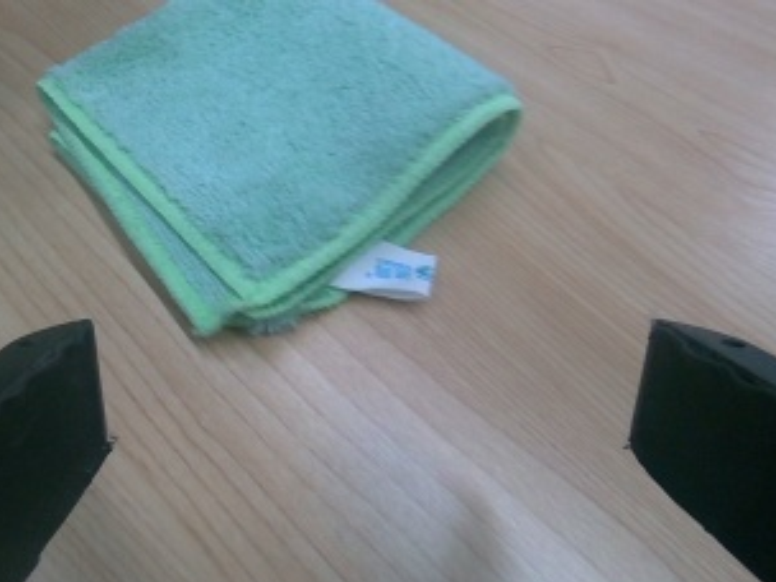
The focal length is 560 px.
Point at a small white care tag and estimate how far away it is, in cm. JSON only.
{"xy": [391, 274], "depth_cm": 17.4}
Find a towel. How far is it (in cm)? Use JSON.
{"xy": [279, 128], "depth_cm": 18.3}
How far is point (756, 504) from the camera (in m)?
0.071
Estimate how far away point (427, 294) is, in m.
0.170
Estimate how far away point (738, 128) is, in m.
0.210
